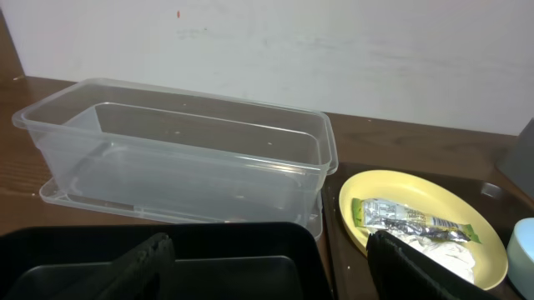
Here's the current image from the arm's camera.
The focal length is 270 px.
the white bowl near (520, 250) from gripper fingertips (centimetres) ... 31.5
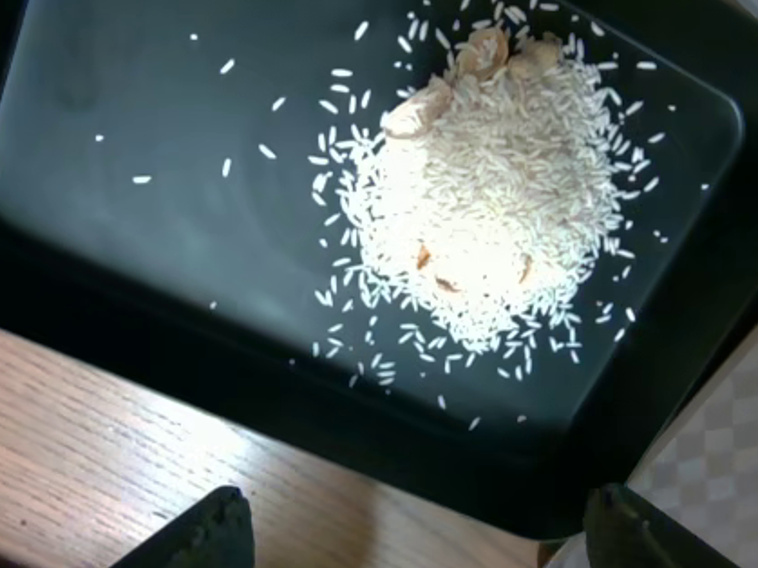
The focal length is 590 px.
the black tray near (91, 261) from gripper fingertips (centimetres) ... 18.3
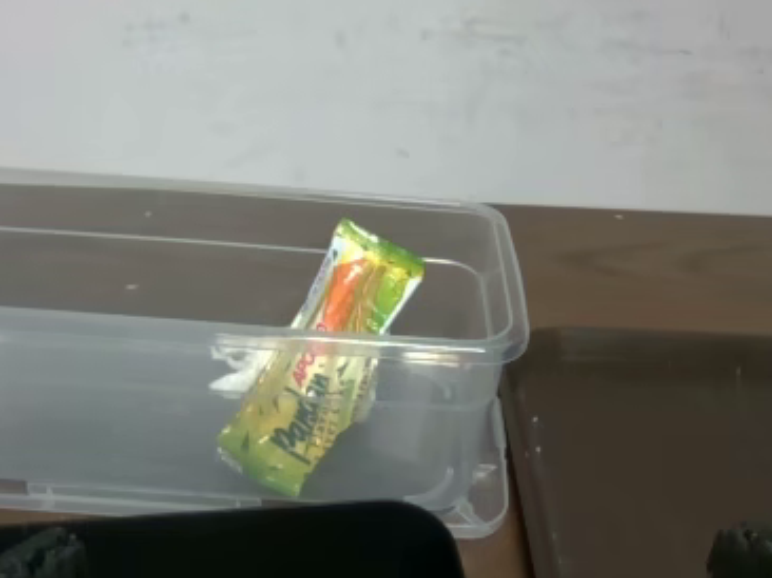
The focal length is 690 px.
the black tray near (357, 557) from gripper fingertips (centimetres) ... 18.6
